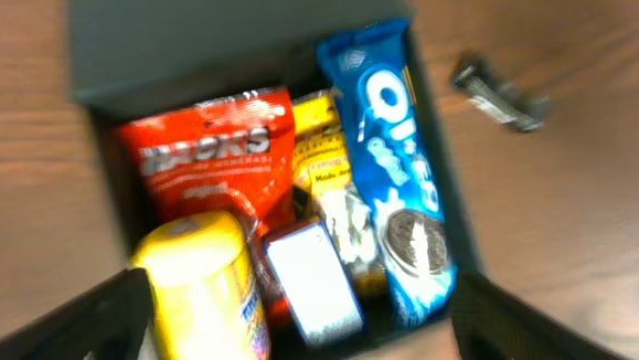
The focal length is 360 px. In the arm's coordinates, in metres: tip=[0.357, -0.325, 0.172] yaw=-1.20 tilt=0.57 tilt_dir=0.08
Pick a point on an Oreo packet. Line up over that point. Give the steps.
Oreo packet: pixel (362, 57)
Where the gripper would land: (256, 233)
Gap right in the image ≈ 0.053 m
Gap up in the image ≈ 0.101 m
Image right, in the arm's axes = (cos(yaw), sin(yaw)) = (cos(-1.20), sin(-1.20)) = (0.362, -0.932)
Image up, in the arm's axes = (-sin(yaw), cos(yaw)) = (0.932, 0.362)
Move = gap right × image right + gap up × image up = 0.053 × (0.362, -0.932) + 0.101 × (0.932, 0.362) = (0.113, -0.013) m
Target = tip + move = (0.357, -0.325) + (0.113, -0.013) = (0.470, -0.338) m
Distance to move = √(0.113² + (-0.013)²) = 0.114 m
Already lined up (within 0.02 m)? 0.114 ≥ 0.02, so no
